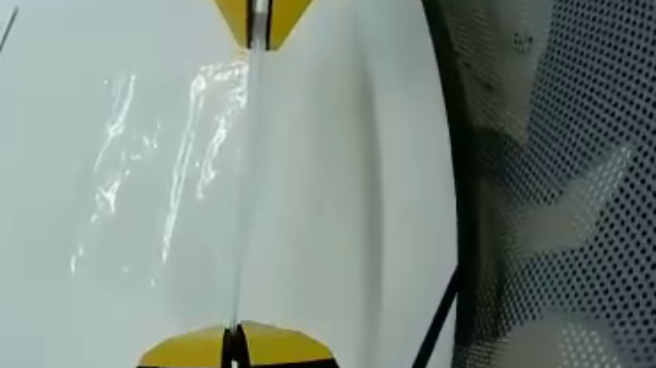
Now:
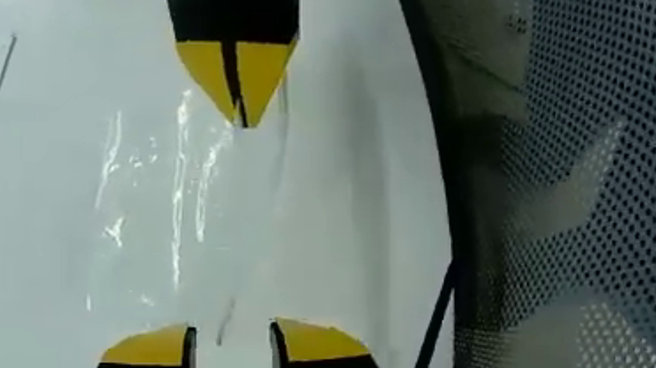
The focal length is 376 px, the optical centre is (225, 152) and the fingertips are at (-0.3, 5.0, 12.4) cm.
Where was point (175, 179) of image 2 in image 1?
[179, 159]
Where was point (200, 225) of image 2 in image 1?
[201, 196]
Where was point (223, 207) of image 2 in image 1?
[227, 182]
